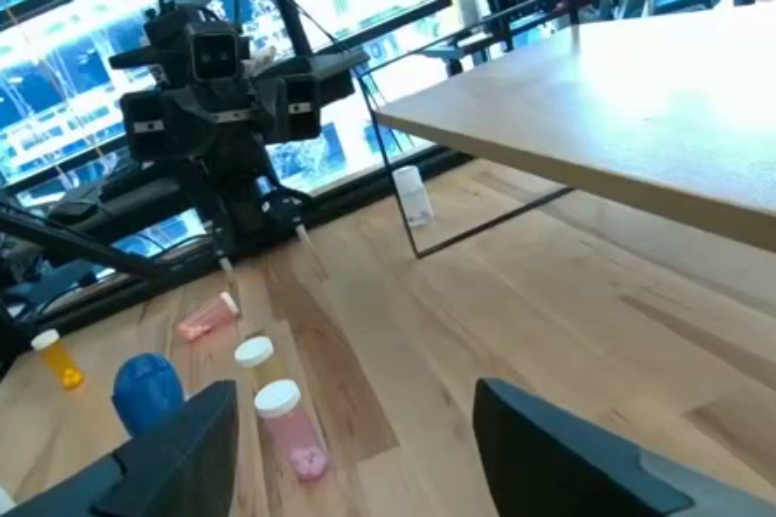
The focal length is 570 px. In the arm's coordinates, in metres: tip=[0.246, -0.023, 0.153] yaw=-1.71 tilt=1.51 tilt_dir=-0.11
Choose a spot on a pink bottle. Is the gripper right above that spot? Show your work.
Pink bottle: pixel (278, 407)
Where the gripper would land: below the picture
Offset right in the picture ≈ -0.072 m
Offset up in the picture ≈ 0.175 m
Picture right, in the arm's axes = (cos(yaw), sin(yaw)) = (cos(-1.71), sin(-1.71)) = (-0.139, -0.990)
Picture up, in the arm's axes = (-sin(yaw), cos(yaw)) = (0.990, -0.139)
Move = offset right * picture right + offset up * picture up = -0.072 * (-0.139, -0.990) + 0.175 * (0.990, -0.139) = (0.183, 0.047) m
Goal = tip + move = (0.246, -0.023) + (0.183, 0.047) = (0.429, 0.024) m
Distance to move = sqrt(0.183^2 + 0.047^2) = 0.189 m
Lined up (within 0.02 m)? 0.189 >= 0.02, so no
